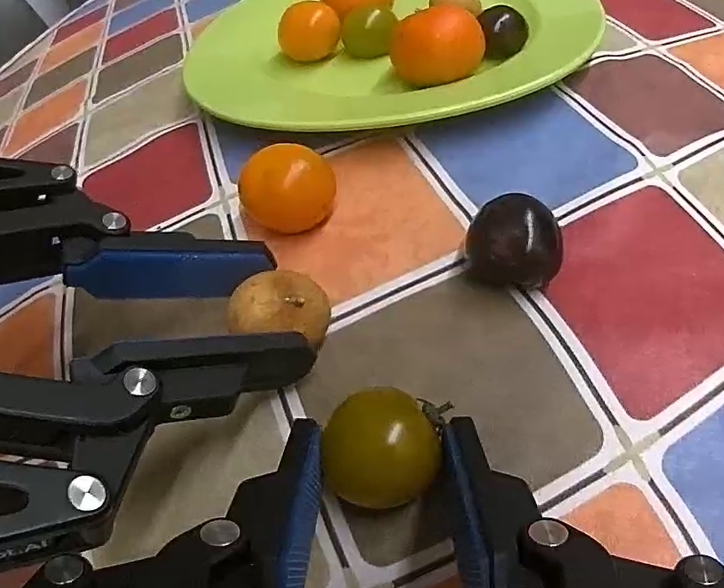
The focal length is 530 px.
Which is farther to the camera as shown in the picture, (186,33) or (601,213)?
(186,33)

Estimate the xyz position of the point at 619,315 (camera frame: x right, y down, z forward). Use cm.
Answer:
(7.4, 0.6, 14.0)

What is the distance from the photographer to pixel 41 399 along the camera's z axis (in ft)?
0.29

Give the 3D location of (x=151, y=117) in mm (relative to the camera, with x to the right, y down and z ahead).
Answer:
(-116, -96, 263)

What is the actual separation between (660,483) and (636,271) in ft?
0.22

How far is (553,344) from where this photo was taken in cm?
13.9

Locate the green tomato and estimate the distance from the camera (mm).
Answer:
(381, 446), 111 mm

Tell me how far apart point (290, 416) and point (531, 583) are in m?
0.09

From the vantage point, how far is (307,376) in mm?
148

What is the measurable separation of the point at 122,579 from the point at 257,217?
126 mm

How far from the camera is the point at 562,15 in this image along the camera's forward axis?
8.79 inches

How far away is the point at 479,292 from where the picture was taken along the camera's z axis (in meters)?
0.15

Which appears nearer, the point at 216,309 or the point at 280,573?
the point at 280,573

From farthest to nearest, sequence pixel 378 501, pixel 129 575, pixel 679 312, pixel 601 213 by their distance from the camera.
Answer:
pixel 601 213
pixel 679 312
pixel 378 501
pixel 129 575

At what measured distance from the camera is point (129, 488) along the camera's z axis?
5.37 inches

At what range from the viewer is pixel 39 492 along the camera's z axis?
0.08 meters

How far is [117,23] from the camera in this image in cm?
40.9

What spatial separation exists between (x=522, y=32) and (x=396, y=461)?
0.639ft
